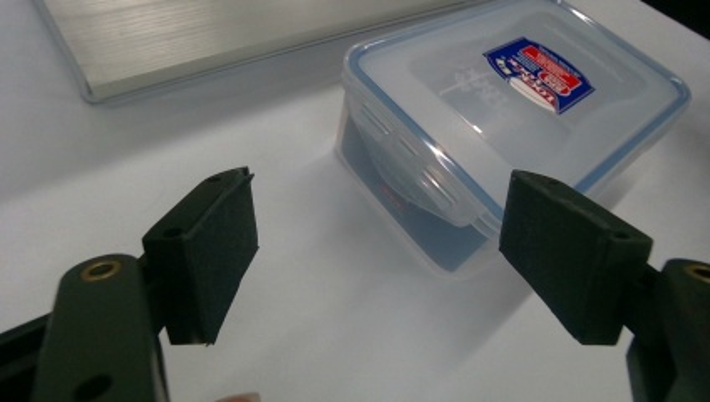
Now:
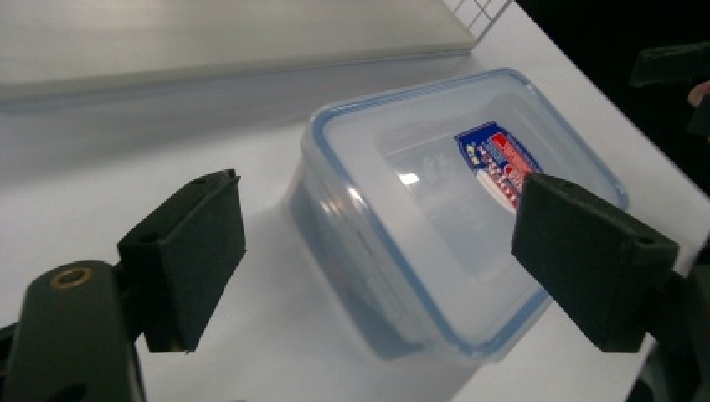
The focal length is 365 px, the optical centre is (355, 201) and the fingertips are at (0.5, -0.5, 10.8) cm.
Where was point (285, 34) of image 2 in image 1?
[315, 9]
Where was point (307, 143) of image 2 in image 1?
[345, 75]
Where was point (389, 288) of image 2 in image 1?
[436, 182]
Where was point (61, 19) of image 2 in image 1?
[134, 28]
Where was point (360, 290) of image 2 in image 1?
[414, 197]
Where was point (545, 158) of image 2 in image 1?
[583, 62]
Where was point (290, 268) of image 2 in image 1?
[348, 202]
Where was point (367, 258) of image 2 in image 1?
[413, 160]
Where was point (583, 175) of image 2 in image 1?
[630, 73]
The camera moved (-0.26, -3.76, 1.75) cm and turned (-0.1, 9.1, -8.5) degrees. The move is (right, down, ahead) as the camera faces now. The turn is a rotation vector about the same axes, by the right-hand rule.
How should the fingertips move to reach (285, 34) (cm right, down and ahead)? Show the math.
Match in image 1: (315, 9)
Lens distortion: small
With the camera's turn undone = (315, 9) rotated by (0.1, -9.1, 8.5) degrees = (285, -5)
Shift in y = -5 − 34 = -39 px
Pixels from centre = -5 − 201 = -206 px
Depth = (focal length × move down − pixels from centre × move ahead) / shift = (365 × (-3.76) − (-206) × 1.75) / (-39) = (-1372.4 − (-360.5)) / (-39) = -1011.9 / (-39) = 25.9 cm
Right of the camera = (x − centre x) × depth / focal length = (285 − 355) × 25.9 / 365 = -5.0 cm
Down from the camera = (y − centre y) × depth / focal length = (34 − 201) × 25.9 / 365 = -11.9 cm
From the fingertips = (right, down, depth) − fingertips = (-5.0, -11.9, 25.9) − (0.5, -0.5, 10.8) = (-5.5, -11.4, 15.1) cm
Between the fingers? no
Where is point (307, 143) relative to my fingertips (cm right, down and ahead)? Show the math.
Match in image 1: (345, 75)
Lens distortion: small
With the camera's turn undone = (345, 75) rotated by (0.1, -9.1, 8.5) degrees = (306, 68)
Shift in y = 68 − 143 = -75 px
Pixels from centre = 68 − 201 = -133 px
Depth = (focal length × move down − pixels from centre × move ahead) / shift = (365 × (-3.76) − (-133) × 1.75) / (-75) = (-1372.4 − (-232.75)) / (-75) = -1139.65 / (-75) = 15.2 cm
Right of the camera = (x − centre x) × depth / focal length = (307 − 355) × 15.2 / 365 = -2.0 cm
Down from the camera = (y − centre y) × depth / focal length = (143 − 201) × 15.2 / 365 = -2.4 cm
From the fingertips = (right, down, depth) − fingertips = (-2.0, -2.4, 15.2) − (0.5, -0.5, 10.8) = (-2.5, -1.9, 4.4) cm
Between the fingers? no
